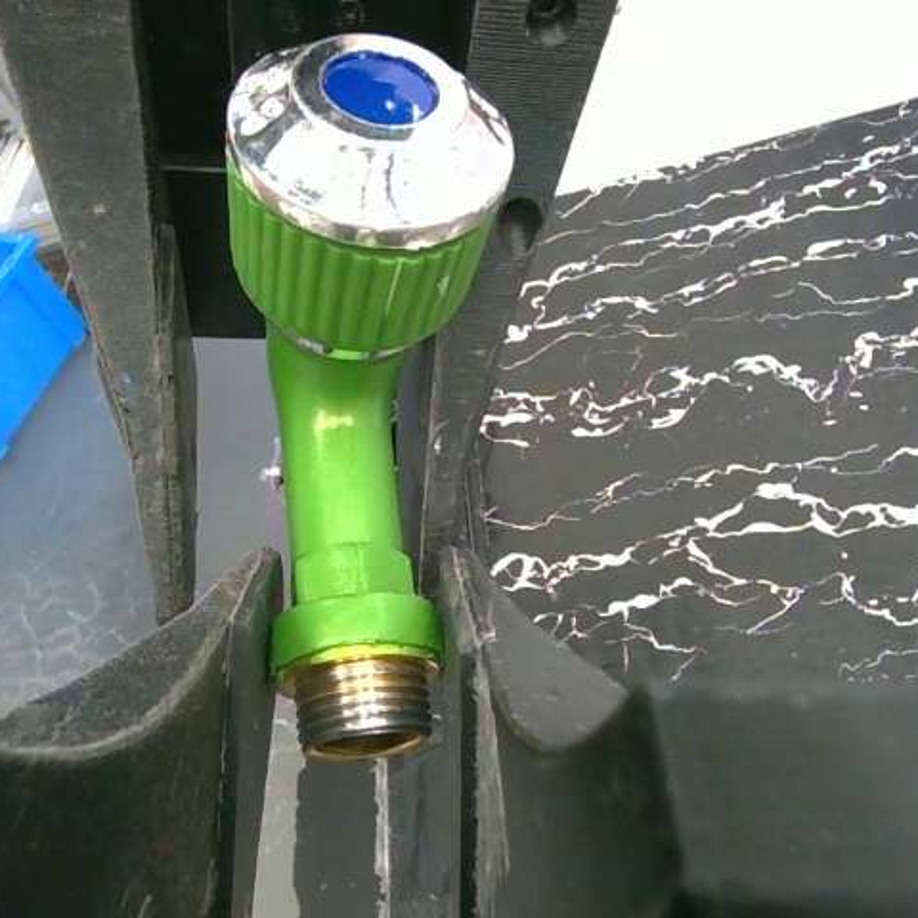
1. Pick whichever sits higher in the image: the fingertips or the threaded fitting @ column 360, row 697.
the fingertips
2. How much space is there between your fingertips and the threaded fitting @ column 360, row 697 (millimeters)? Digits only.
70
